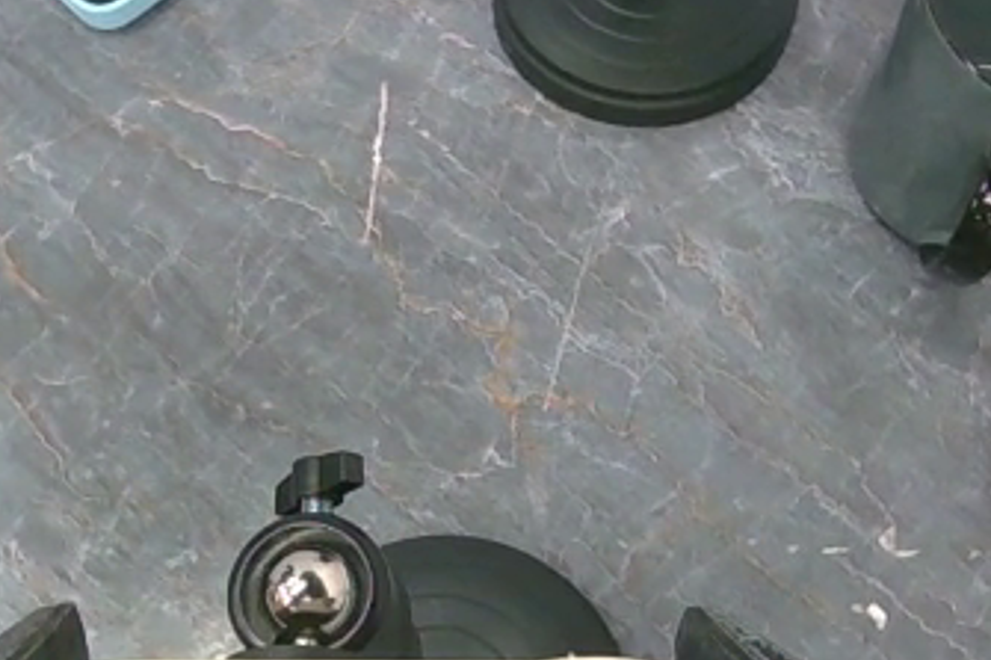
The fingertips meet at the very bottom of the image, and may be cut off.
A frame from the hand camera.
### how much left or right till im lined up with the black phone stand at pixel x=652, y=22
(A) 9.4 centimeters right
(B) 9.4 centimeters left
(A)

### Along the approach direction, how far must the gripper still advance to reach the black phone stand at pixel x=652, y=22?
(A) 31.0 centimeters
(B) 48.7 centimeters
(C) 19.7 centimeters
(A)

